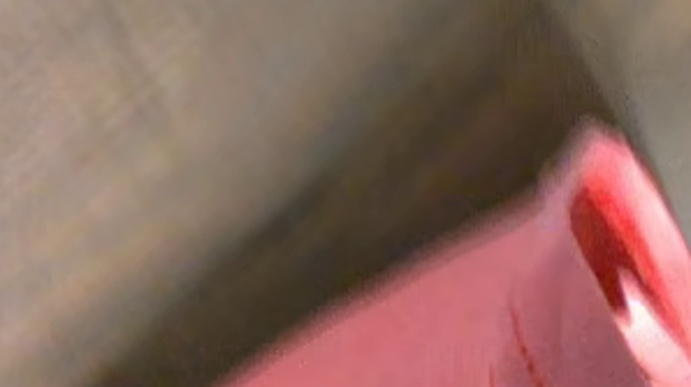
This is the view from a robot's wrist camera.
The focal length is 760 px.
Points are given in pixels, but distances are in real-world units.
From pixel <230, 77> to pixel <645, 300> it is 149 mm.
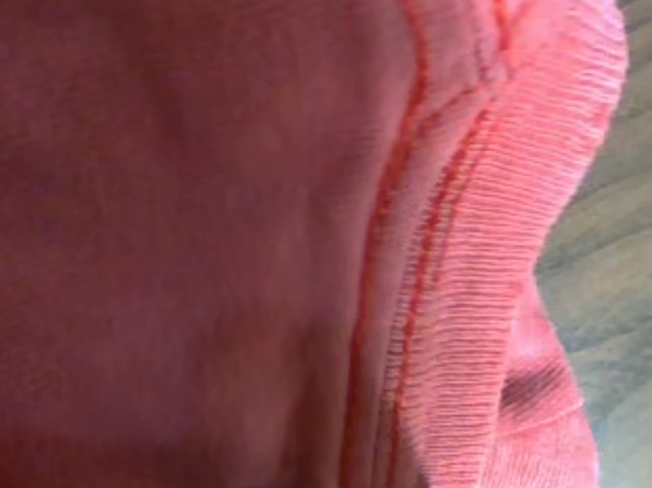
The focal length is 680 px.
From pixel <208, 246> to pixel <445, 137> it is 36 mm.
